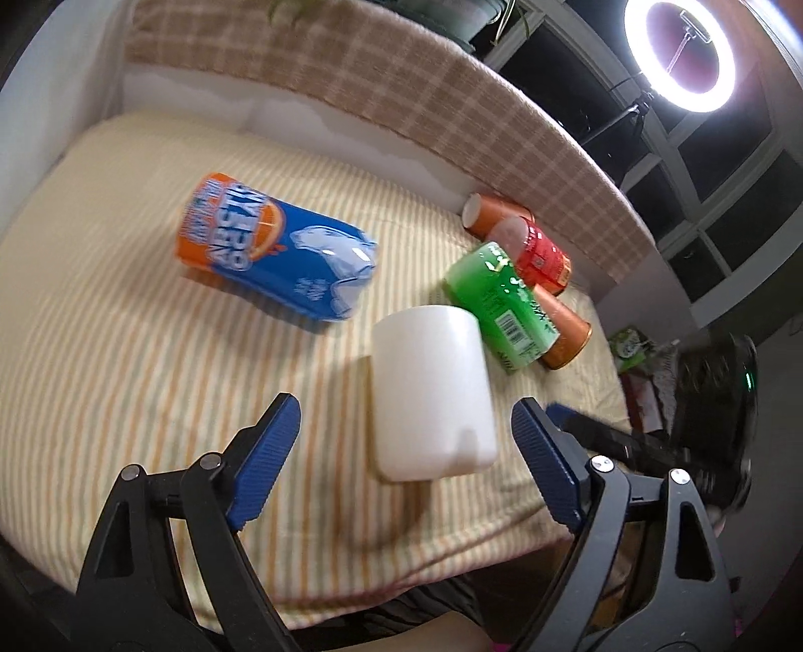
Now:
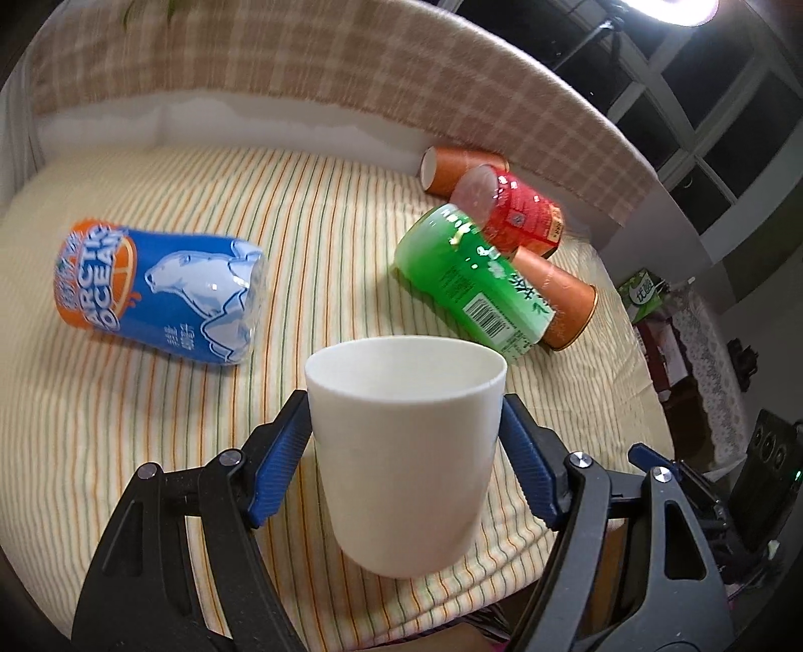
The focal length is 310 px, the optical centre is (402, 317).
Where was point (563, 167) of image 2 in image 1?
[576, 227]
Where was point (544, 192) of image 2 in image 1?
[559, 245]
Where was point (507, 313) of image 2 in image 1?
[527, 327]
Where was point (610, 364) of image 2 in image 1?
[594, 393]
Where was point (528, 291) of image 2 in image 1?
[542, 315]
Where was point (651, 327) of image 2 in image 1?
[632, 379]
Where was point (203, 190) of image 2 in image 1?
[296, 183]
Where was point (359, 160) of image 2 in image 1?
[416, 191]
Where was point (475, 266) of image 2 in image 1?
[507, 291]
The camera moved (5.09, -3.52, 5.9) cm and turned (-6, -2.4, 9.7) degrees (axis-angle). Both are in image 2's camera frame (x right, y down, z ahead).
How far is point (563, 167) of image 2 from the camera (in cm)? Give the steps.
In image 1: (576, 227)
Lens distortion: too large to triangulate
Depth by eye ≈ 35.0 cm
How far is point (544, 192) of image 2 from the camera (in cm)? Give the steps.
In image 1: (559, 245)
Lens distortion: too large to triangulate
Depth by eye ≈ 39.3 cm
